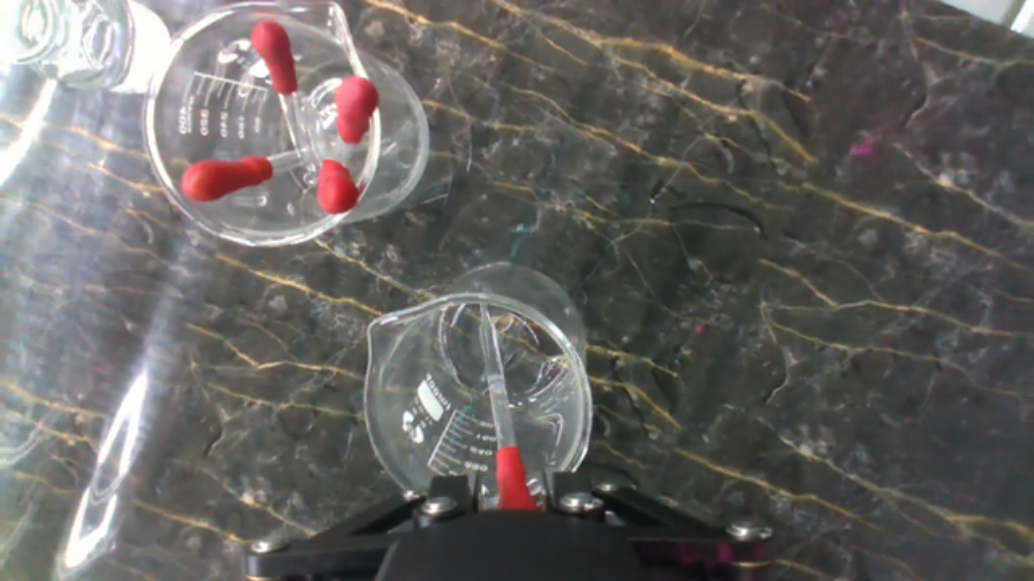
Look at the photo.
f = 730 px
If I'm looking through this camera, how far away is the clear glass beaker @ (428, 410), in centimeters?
32.6 centimetres
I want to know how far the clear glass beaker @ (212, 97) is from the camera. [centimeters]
28.4 centimetres
